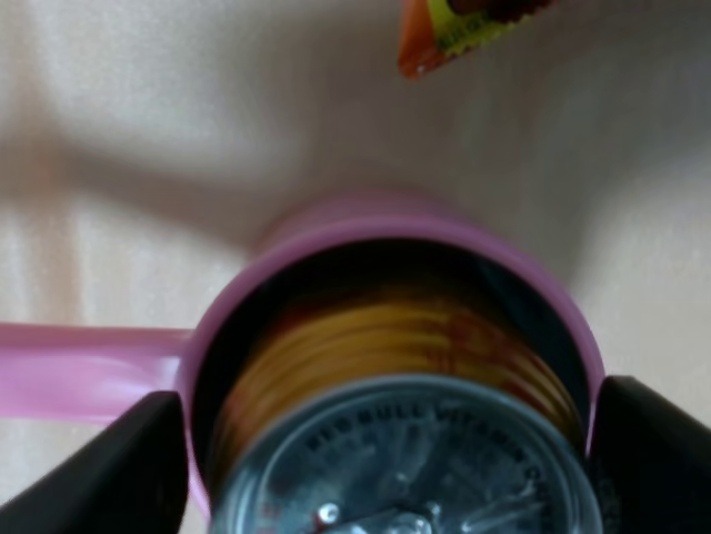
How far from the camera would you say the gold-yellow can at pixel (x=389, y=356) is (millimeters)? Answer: I'd say 99 mm.
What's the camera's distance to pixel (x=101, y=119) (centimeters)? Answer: That's 17.1 cm.
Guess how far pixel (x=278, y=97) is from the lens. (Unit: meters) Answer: The camera is 0.170 m from pixel (x=278, y=97).
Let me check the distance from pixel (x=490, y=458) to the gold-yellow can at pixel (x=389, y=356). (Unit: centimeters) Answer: roughly 2.0 cm
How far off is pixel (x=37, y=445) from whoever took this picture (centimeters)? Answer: 20.1 cm, roughly.
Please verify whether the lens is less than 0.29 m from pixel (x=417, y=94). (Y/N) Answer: Y
